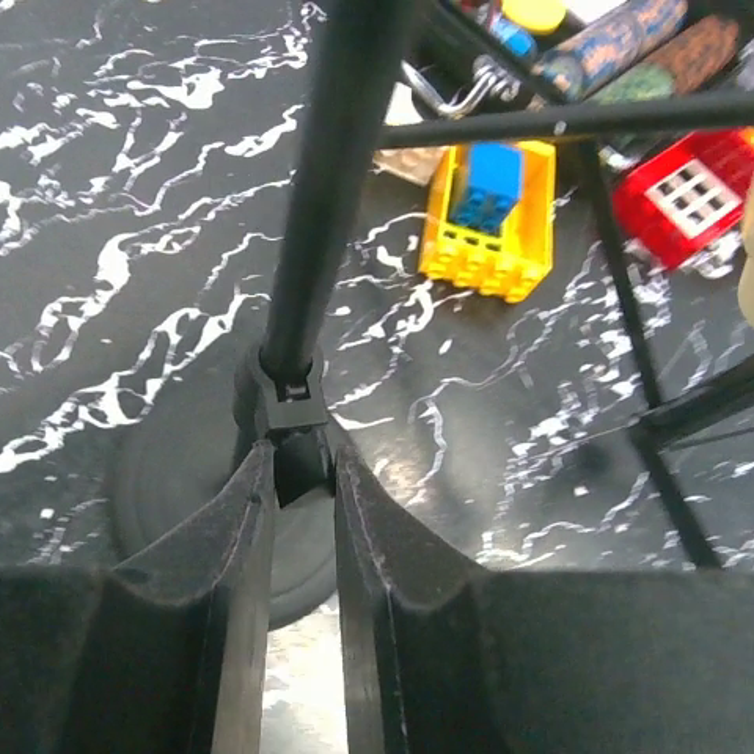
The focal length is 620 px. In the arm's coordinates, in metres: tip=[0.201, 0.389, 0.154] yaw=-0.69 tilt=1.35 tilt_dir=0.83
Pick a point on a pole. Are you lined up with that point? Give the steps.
Pole: at (365, 35)
Going straight down, the gripper lands at: (305, 465)
Offset right in the picture: about -0.013 m (as if seen from straight overhead; perspective puts the point's pixel right of the landing spot)
Offset up in the picture: about 0.015 m
Picture right, in the arm's axes = (cos(yaw), sin(yaw)) = (cos(-0.69), sin(-0.69)) = (0.771, -0.637)
Picture up, in the arm's axes = (-sin(yaw), cos(yaw)) = (0.637, 0.771)
Move = offset right * picture right + offset up * picture up = -0.013 * (0.771, -0.637) + 0.015 * (0.637, 0.771) = (0.000, 0.020) m
New position = tip + move = (0.201, 0.389) + (0.000, 0.020) = (0.201, 0.409) m
Length of the move = sqrt(0.000^2 + 0.020^2) = 0.02000 m
Lined up (within 0.02 m)? 0.02000 >= 0.02, so no
